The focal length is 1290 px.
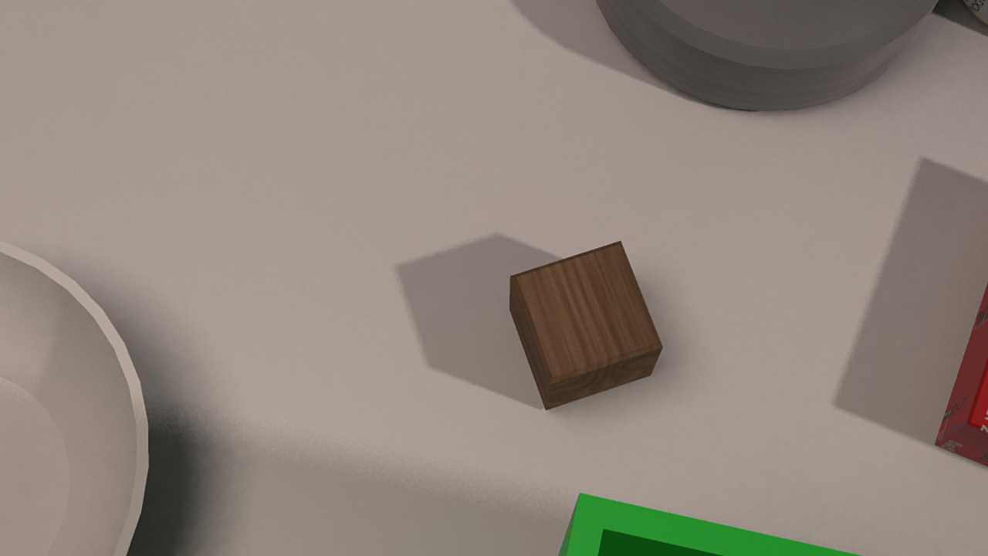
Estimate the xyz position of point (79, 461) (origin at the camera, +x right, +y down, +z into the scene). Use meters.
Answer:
(-0.115, 0.051, 0.360)

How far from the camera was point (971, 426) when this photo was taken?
342 mm

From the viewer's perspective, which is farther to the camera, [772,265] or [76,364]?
[772,265]

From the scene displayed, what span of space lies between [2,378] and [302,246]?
0.093 metres

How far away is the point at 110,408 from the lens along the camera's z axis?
0.350 m

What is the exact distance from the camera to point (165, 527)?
0.360 m

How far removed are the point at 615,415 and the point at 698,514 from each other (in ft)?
0.118

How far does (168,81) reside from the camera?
1.332 ft

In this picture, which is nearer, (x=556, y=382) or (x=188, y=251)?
(x=556, y=382)

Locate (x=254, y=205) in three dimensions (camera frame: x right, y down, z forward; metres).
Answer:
(-0.073, -0.022, 0.392)

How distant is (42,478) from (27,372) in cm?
3.0

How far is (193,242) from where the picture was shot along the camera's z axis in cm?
38.8

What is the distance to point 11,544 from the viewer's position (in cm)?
35.5

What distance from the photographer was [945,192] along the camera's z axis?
0.393 m

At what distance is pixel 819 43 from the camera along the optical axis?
14.57 inches

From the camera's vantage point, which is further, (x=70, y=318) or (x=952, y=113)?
(x=952, y=113)
